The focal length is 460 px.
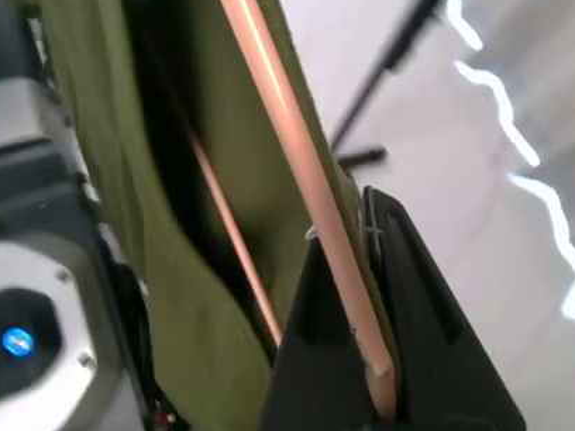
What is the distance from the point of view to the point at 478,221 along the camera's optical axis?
126.8cm

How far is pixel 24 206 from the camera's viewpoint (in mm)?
343

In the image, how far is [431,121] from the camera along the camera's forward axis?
4.415 feet

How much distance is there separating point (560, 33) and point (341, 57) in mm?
602

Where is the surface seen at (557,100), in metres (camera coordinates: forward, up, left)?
(1.227, 0.325, -0.761)

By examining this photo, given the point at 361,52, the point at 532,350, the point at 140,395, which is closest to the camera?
the point at 140,395

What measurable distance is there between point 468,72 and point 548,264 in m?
0.648

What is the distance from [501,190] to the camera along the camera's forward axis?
131.4cm

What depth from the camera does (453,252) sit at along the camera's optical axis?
1.222 m

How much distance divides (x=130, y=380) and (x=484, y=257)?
1126 mm

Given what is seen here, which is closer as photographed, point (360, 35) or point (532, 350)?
point (532, 350)

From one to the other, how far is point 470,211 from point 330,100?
0.510 m

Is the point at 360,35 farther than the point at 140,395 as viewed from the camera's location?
Yes

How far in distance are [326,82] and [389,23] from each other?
1.086 ft

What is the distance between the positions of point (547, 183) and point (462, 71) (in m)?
0.444

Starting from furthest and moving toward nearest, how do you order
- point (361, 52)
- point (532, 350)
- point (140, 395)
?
1. point (361, 52)
2. point (532, 350)
3. point (140, 395)

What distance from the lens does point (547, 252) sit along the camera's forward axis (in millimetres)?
1275

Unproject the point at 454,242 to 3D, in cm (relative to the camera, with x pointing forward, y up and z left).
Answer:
(123.2, -7.5, -46.2)

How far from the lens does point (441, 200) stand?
126.7 cm

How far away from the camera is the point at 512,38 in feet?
4.269

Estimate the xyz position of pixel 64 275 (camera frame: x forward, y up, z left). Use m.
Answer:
(0.319, -0.041, 0.151)

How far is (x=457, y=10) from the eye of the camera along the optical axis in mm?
1480
